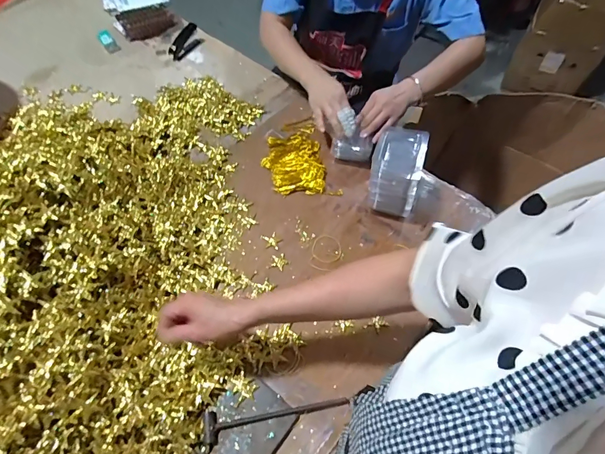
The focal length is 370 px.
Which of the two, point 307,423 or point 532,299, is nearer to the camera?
point 532,299

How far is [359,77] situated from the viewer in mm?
1025

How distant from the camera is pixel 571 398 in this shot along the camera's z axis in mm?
172

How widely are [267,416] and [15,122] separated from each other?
32.47 inches

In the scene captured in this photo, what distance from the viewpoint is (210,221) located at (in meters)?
0.696

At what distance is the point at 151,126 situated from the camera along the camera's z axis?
812mm

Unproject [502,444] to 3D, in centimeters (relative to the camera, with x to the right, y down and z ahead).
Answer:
(9.7, 10.5, 18.1)

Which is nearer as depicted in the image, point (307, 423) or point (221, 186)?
point (307, 423)

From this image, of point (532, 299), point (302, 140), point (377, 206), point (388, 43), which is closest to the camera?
point (532, 299)

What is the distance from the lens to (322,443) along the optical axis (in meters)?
0.524

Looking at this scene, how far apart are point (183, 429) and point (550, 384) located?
18.48 inches

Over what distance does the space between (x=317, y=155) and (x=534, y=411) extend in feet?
2.179

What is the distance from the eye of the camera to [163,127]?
0.815 metres

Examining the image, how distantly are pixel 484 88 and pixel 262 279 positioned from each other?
2.139 metres

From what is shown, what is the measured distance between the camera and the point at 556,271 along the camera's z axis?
20.3cm

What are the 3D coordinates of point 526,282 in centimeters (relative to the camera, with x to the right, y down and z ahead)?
(13.0, 3.2, 21.8)

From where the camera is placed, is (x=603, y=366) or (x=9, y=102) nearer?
(x=603, y=366)

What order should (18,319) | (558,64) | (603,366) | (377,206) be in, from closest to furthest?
(603,366) → (18,319) → (377,206) → (558,64)

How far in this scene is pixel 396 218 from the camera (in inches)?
28.18

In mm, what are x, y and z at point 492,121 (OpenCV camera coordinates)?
(568, -314, 1115)

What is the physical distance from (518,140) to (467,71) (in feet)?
1.781

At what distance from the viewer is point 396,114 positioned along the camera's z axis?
73.7cm

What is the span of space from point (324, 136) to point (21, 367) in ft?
2.134
